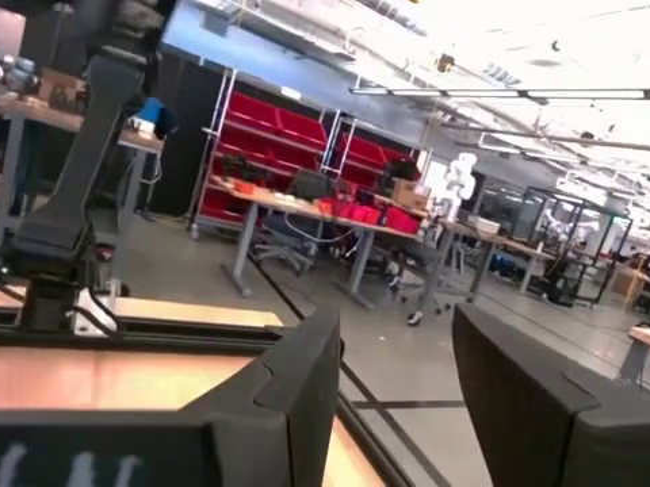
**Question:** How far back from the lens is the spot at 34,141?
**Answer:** About 8.3 ft.

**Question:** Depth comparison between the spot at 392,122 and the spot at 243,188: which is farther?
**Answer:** The spot at 392,122.

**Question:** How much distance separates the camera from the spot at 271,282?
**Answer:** About 12.4 ft.

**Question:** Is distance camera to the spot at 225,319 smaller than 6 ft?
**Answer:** Yes.

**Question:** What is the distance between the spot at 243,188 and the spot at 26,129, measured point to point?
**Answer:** About 4.6 ft.

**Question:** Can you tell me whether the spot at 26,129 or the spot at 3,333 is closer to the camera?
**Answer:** The spot at 3,333.

